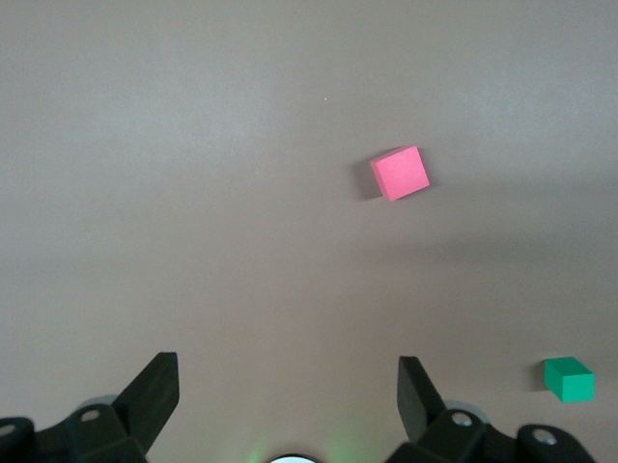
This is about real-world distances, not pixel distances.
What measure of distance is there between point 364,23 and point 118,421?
22.45 inches

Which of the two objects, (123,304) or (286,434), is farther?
(286,434)

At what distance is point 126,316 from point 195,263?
0.159 metres

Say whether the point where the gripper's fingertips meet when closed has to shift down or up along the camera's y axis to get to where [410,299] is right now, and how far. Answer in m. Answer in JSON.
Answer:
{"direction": "down", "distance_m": 0.044}

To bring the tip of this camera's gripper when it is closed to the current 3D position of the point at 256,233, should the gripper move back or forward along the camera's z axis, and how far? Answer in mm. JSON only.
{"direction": "forward", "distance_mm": 439}

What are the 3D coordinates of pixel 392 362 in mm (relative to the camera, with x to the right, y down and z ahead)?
(140, 220, 649)

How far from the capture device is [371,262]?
61.0 centimetres

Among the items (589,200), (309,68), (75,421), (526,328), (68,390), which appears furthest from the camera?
(68,390)

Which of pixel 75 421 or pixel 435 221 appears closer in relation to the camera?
pixel 75 421

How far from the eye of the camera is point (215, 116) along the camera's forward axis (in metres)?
0.563

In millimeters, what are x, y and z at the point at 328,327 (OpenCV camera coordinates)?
(28, 156, 637)

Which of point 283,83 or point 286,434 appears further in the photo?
point 286,434

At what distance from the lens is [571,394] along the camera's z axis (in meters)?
0.601

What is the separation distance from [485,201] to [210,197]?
0.431 meters

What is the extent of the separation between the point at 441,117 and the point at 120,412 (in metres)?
0.560

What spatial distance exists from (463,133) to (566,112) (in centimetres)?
15.3

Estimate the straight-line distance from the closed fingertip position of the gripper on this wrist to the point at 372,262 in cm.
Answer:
45.9

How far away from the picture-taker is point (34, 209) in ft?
1.970

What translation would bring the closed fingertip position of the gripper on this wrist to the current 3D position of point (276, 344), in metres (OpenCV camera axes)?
(-0.051, 0.127, 0.482)

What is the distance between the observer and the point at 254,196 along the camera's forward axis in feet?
1.933

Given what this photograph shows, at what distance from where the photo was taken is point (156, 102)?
0.560 meters

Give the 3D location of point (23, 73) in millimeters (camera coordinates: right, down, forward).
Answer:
(-430, -242, 554)

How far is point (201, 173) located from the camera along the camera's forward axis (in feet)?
1.912

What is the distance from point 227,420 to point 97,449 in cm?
66.8

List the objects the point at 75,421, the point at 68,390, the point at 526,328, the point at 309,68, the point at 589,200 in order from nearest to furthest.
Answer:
1. the point at 75,421
2. the point at 309,68
3. the point at 589,200
4. the point at 526,328
5. the point at 68,390

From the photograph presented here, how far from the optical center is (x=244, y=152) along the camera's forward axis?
575 millimetres

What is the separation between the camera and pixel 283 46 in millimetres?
540
